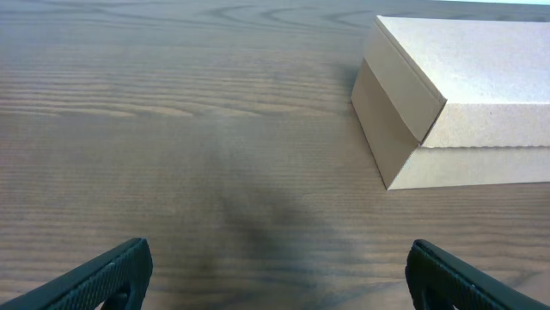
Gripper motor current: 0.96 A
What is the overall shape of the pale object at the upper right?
It is a rectangular block shape with flat sides and straight edges.
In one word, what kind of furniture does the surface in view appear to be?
Table
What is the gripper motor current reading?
The gripper motor current is 0.96 A.
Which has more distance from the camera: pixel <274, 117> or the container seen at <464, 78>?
Pixel <274, 117>.
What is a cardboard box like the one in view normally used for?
It is normally used for storing or packaging things.
